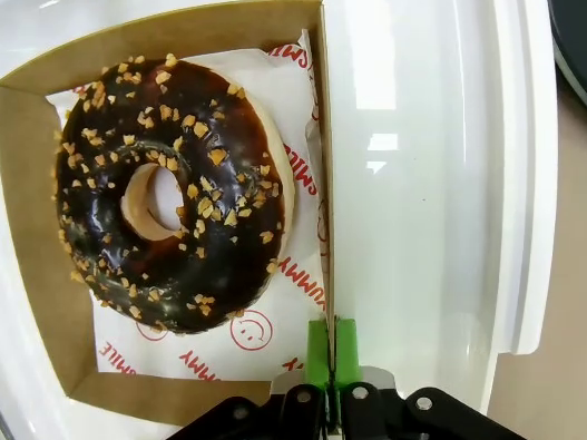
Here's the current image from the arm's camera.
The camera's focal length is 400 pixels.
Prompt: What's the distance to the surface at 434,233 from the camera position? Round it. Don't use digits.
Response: fourteen centimetres

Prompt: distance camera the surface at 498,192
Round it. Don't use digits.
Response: twelve centimetres

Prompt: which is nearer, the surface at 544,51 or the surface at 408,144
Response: the surface at 544,51

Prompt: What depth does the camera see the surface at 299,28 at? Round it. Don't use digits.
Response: twelve centimetres

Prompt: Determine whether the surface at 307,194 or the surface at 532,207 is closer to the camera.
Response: the surface at 532,207

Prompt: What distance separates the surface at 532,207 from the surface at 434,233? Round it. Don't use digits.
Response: four centimetres

